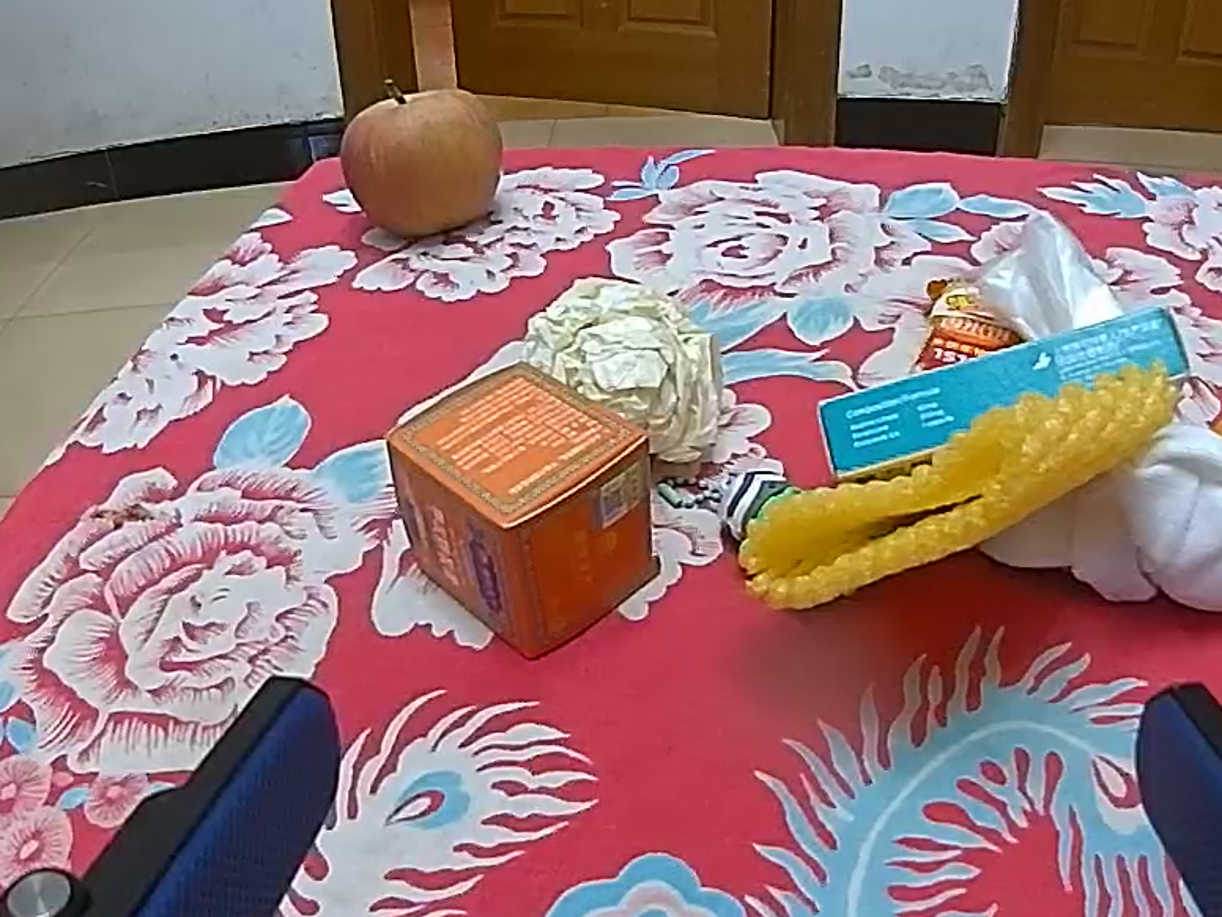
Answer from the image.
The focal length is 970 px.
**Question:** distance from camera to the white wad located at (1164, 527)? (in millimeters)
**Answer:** approx. 207 mm

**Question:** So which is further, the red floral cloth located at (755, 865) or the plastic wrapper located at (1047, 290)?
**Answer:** the plastic wrapper

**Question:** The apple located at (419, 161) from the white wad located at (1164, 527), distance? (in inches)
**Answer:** approx. 12.3 in

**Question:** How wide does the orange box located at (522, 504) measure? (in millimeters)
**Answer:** approx. 68 mm

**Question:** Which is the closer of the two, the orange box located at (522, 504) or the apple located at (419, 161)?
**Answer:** the orange box

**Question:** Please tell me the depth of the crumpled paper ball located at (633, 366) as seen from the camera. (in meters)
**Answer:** approx. 0.253 m

